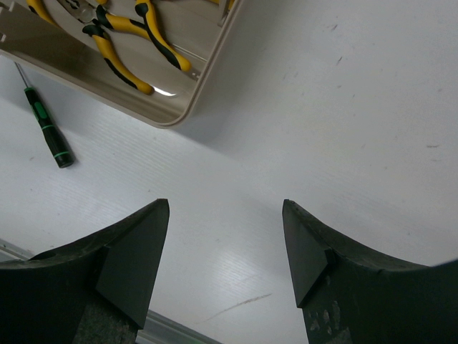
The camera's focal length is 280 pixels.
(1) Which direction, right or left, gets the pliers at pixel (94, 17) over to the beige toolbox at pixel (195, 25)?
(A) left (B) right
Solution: B
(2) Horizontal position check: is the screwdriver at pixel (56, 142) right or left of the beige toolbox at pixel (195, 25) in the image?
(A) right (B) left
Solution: B
